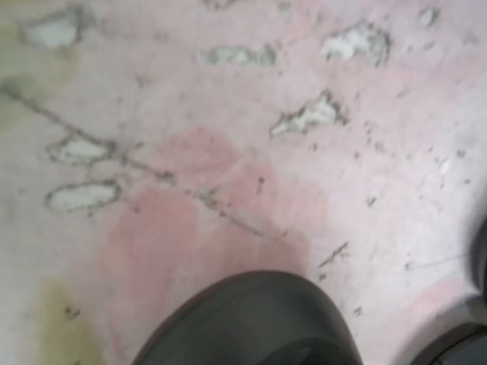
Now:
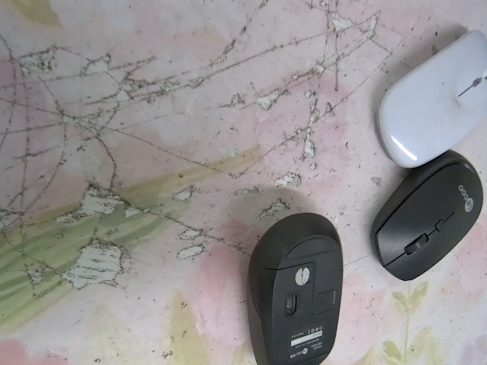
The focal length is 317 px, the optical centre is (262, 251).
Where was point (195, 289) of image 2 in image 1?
[100, 283]
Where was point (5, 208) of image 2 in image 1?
out of view
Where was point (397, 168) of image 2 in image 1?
out of view
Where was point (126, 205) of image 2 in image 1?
out of view
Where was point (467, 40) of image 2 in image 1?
out of view
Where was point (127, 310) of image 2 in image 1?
out of view
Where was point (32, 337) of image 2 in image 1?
out of view
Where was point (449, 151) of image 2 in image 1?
out of view
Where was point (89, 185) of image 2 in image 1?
out of view
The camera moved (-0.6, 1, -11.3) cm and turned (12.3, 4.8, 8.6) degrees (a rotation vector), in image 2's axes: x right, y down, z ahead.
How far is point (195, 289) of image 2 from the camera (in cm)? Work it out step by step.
In image 1: (100, 283)
Lens distortion: small
Without the rotation = (100, 283) rotated by (-12.3, -4.8, -8.6) degrees = (67, 387)
Disparity in x = 67 - 195 = -128 px
Pixels from centre = 67 - 262 = -195 px
Depth = (focal length × move right - pixels from centre × move ahead) / disparity = (317 × (-0.6) - (-195) × (-11.3)) / (-128) = (-190.2 - 2203.5) / (-128) = -2393.7 / (-128) = 18.7 cm
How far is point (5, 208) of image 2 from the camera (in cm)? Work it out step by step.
In image 1: out of view, so can't triangulate
Depth by eye ≈ 14.6 cm
